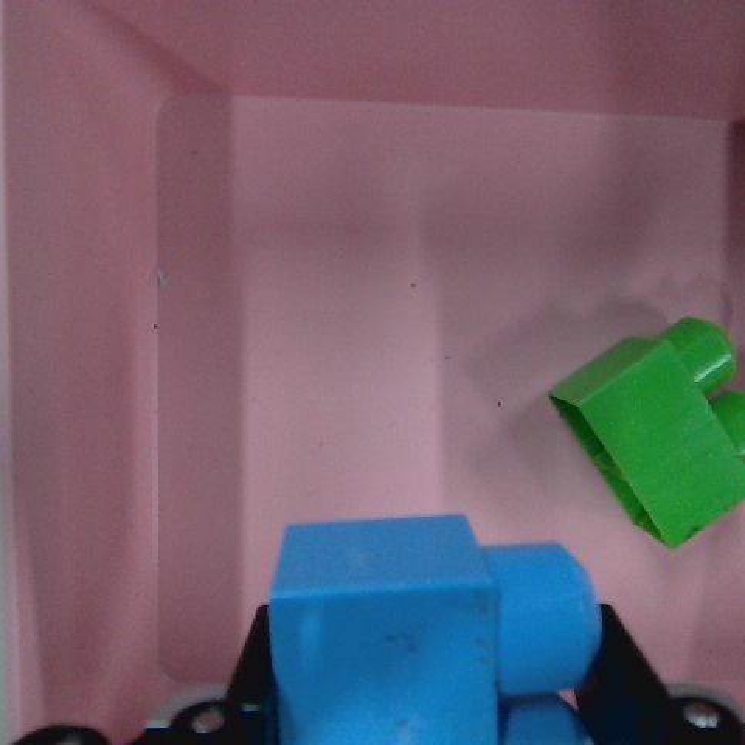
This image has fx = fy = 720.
The green block at (674, 450) lies to the gripper's right.
The fingertips will meet the light-blue block at (381, 604) after a gripper-frame move of 1 cm left, 2 cm up and 3 cm back.
The approach-axis offset between the TCP and the green block at (674, 450) is 9 cm.
Viewed through the wrist-mounted camera, the green block at (674, 450) is displaced vertically from the gripper's boresight by 2 cm up.
